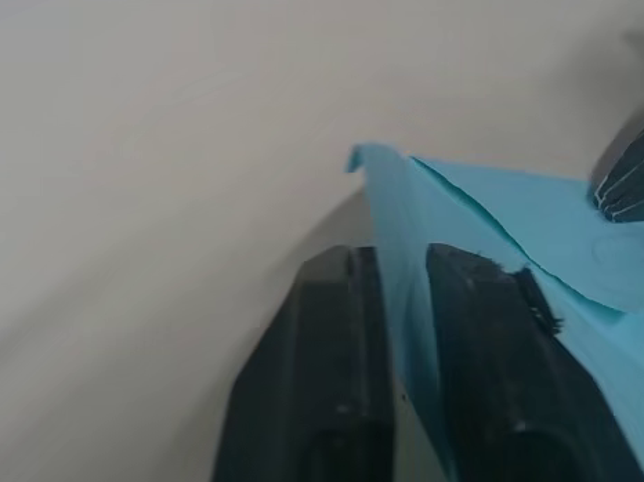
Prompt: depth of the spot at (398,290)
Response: Roughly 8.8 centimeters

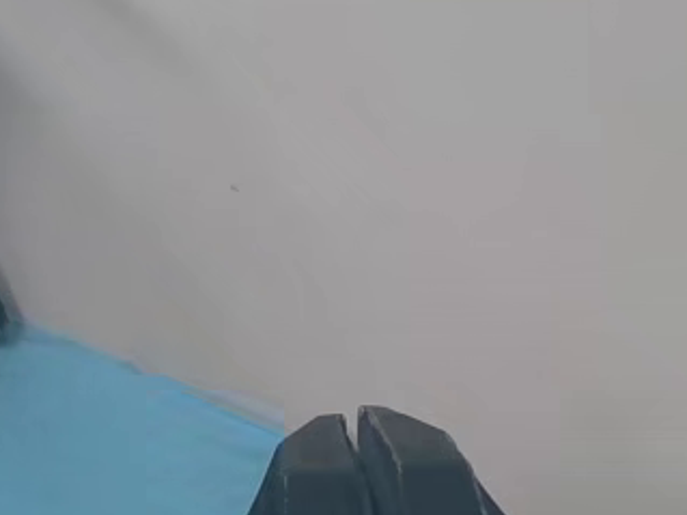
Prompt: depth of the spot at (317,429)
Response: Roughly 8.7 centimeters

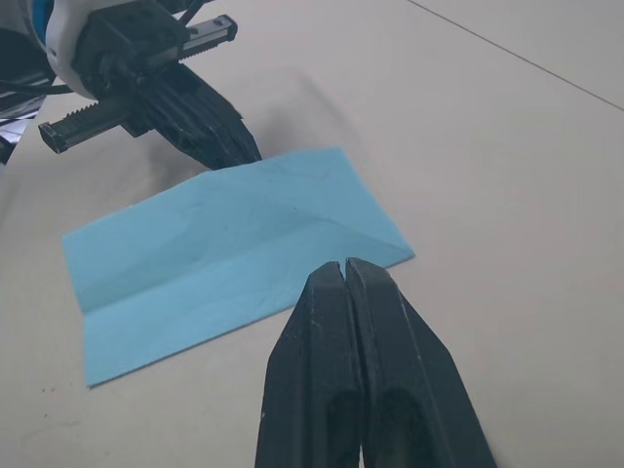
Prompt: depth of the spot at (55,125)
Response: Roughly 16.8 centimeters

